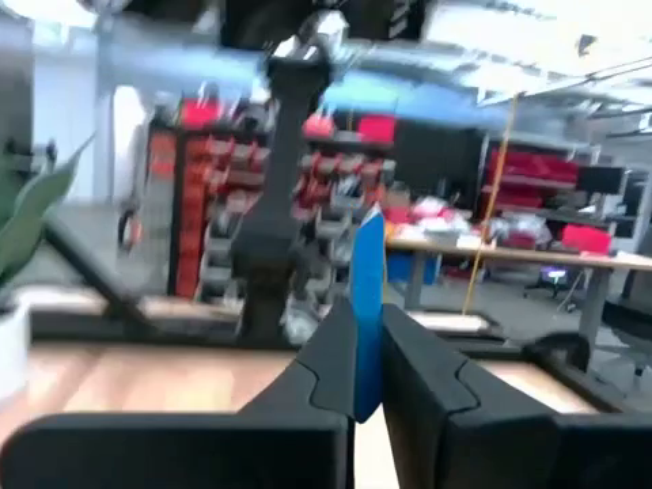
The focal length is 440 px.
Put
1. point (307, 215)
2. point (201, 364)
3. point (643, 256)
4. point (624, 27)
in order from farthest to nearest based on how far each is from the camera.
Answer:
point (624, 27) > point (643, 256) > point (307, 215) > point (201, 364)

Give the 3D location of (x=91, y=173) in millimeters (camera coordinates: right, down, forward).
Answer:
(-2632, -800, 4845)

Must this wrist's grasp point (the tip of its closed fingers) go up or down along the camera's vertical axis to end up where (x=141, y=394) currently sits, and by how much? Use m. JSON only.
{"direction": "down", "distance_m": 0.121}

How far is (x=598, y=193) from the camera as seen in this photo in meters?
4.163

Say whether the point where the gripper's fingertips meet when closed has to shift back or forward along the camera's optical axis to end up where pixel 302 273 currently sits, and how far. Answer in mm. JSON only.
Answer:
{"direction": "forward", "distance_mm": 418}

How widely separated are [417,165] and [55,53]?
4066 millimetres

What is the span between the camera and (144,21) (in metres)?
0.236

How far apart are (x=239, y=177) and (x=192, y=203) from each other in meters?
0.373

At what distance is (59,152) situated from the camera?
473.4 centimetres

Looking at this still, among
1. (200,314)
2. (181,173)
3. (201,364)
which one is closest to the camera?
(201,364)

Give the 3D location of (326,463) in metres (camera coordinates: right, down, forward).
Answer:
(0.000, 0.018, 0.035)

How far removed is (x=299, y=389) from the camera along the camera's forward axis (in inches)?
2.49

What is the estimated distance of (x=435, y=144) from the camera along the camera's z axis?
15.518 feet

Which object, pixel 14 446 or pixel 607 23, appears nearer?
pixel 14 446

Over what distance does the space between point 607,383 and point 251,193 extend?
7.488ft

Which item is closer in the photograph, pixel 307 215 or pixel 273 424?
pixel 273 424

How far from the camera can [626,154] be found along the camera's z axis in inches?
188.65

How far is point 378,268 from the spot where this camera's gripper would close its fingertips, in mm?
15

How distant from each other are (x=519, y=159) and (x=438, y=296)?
1.875 meters

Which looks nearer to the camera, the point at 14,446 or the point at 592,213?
the point at 14,446

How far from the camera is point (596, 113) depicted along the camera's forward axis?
4.864 m

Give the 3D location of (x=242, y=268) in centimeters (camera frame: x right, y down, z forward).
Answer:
(-9.9, 2.8, 51.3)

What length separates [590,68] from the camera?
14.934 ft

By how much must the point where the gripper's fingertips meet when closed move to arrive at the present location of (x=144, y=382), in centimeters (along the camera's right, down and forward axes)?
(-18.7, 11.6, 31.5)

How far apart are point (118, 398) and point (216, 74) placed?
495.4 cm

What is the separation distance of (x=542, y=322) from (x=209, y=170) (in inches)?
114.23

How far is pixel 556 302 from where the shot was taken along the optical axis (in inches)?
164.81
